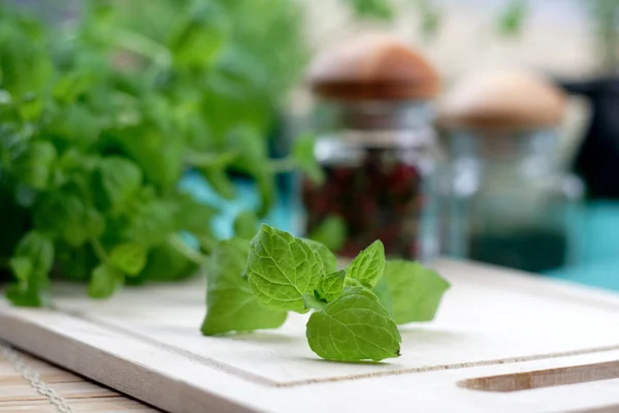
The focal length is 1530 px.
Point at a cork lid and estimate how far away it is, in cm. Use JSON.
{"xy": [372, 71], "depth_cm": 60.4}
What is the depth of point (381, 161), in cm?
60.8
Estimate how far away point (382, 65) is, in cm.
60.6
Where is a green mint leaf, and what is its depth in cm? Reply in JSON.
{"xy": [233, 293], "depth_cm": 44.2}
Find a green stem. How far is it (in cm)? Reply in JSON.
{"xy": [187, 250], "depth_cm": 52.8}
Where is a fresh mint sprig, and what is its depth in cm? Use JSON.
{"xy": [320, 290], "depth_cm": 41.8}
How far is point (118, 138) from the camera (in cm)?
53.1
